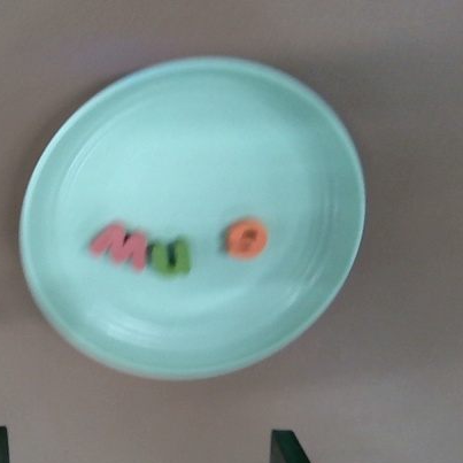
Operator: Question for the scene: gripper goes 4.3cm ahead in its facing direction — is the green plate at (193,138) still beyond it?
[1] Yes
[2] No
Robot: 1
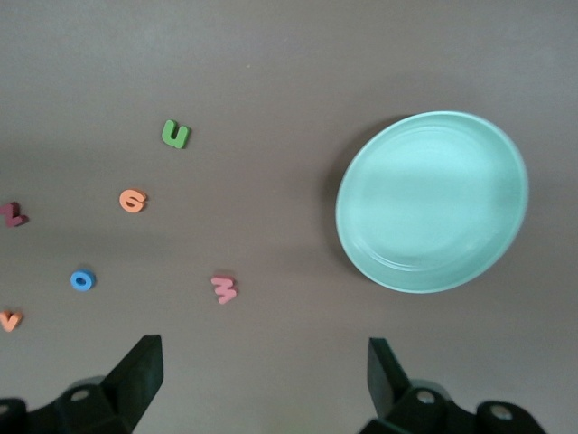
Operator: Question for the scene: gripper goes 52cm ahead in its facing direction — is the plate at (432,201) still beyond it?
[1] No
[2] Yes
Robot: 1
